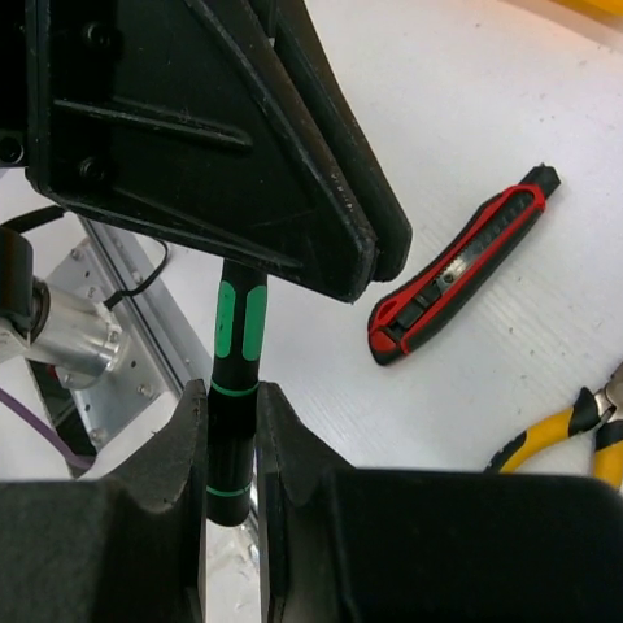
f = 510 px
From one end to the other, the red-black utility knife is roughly fifteen centimetres.
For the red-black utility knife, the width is three centimetres.
